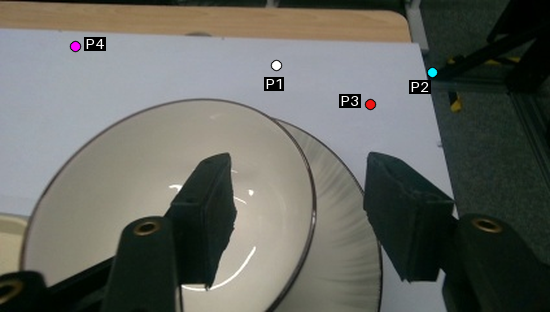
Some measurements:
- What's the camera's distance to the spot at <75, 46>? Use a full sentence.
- The camera's distance to the spot at <75, 46> comes out to 311 millimeters.
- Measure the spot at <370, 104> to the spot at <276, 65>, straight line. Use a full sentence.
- The distance from the spot at <370, 104> to the spot at <276, 65> is 96 millimeters.
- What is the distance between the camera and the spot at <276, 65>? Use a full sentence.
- From the viewpoint of this photo, the spot at <276, 65> is 272 millimeters away.
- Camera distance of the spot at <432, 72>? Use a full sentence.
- In this image, the depth of the spot at <432, 72> is roughly 1130 millimeters.
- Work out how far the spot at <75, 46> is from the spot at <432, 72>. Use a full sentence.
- The direct distance between the spot at <75, 46> and the spot at <432, 72> works out to 1206 millimeters.
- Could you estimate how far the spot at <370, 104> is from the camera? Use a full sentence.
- The camera is separated from the spot at <370, 104> by 236 millimeters.
